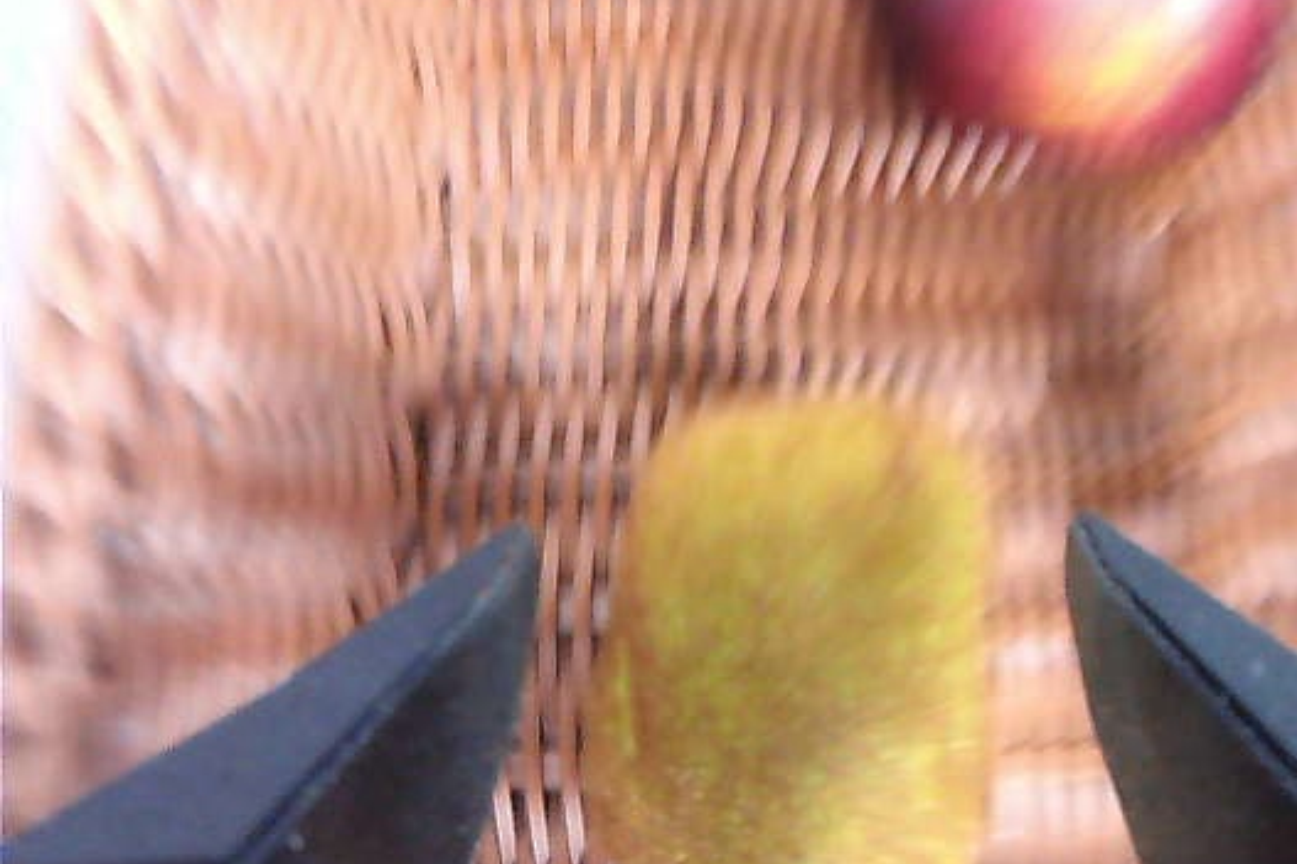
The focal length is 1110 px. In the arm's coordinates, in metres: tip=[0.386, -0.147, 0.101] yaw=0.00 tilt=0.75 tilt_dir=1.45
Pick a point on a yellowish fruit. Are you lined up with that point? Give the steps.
Yellowish fruit: at (793, 638)
Spot straight below the gripper: (798, 576)
Error right in the image ≈ -0.001 m
Error up in the image ≈ -0.007 m
Image right, in the arm's axes = (cos(yaw), sin(yaw)) = (cos(0.00), sin(0.00)) = (1.000, 0.000)
Image up, in the arm's axes = (-sin(yaw), cos(yaw)) = (0.000, 1.000)
Move = error right · image right + error up · image up = -0.001 · (1.000, 0.000) + (-0.007) · (0.000, 1.000) = (-0.001, -0.007) m
New position = tip + move = (0.386, -0.147) + (-0.001, -0.007) = (0.385, -0.154) m
Length of the move = √((-0.001)² + (-0.007)²) = 0.007 m
Lined up (within 0.02 m)? 0.007 < 0.02, so yes
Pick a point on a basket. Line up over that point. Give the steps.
Basket: at (299, 311)
Spot straight below the gripper: (798, 576)
Error right in the image ≈ -0.071 m
Error up in the image ≈ 0.039 m
Image right, in the arm's axes = (cos(yaw), sin(yaw)) = (cos(0.00), sin(0.00)) = (1.000, 0.000)
Image up, in the arm's axes = (-sin(yaw), cos(yaw)) = (0.000, 1.000)
Move = error right · image right + error up · image up = -0.071 · (1.000, 0.000) + 0.039 · (0.000, 1.000) = (-0.071, 0.039) m
New position = tip + move = (0.386, -0.147) + (-0.071, 0.039) = (0.315, -0.108) m
Length of the move = √((-0.071)² + 0.039²) = 0.081 m
Lined up before moving (within 0.02 m)? 0.081 ≥ 0.02, so no
